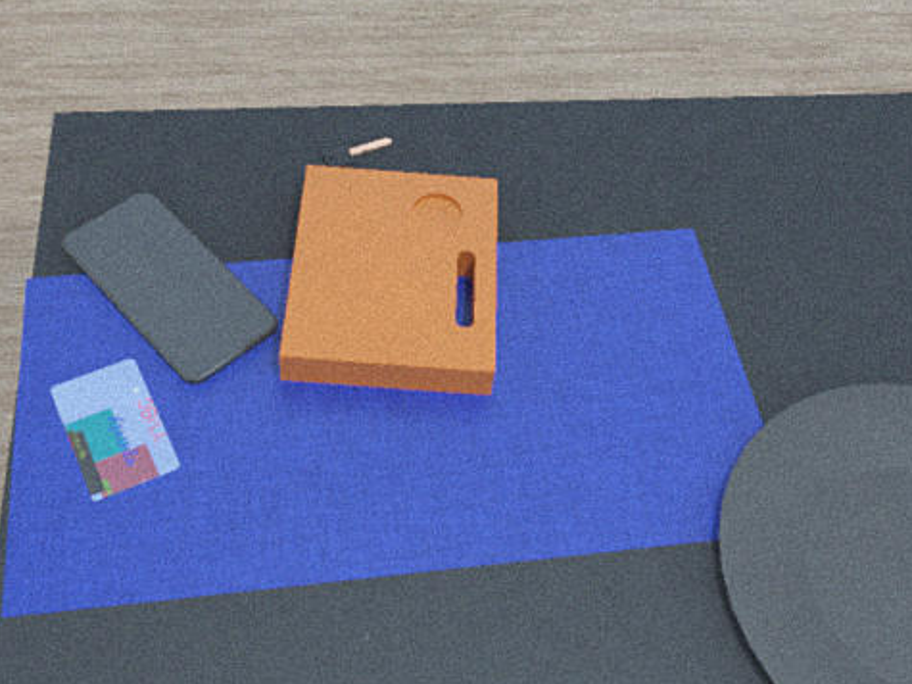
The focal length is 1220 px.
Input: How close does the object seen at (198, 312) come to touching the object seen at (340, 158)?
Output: 11.3 cm.
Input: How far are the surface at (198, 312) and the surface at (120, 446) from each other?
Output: 10.3 cm.
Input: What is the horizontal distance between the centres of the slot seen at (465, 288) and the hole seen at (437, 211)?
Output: 6.6 cm.
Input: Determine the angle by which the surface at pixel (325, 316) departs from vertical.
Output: 90 deg.
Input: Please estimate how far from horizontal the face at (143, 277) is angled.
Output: 0 deg.
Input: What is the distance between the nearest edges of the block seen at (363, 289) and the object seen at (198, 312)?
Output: 0.7 cm.
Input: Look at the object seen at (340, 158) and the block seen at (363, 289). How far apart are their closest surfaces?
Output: 2.1 cm.
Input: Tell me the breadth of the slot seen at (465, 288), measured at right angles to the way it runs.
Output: 1.2 cm.
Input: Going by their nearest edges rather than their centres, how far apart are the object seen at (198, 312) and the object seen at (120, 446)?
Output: 1.4 cm.
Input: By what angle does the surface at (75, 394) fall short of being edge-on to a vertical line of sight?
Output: 90 deg.
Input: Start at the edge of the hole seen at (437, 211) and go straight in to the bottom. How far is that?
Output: 0.5 cm.
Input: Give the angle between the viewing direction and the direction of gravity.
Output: 34 deg.
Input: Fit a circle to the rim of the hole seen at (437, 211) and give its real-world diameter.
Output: 3.4 cm.
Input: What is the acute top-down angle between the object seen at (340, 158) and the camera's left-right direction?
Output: 27 deg.
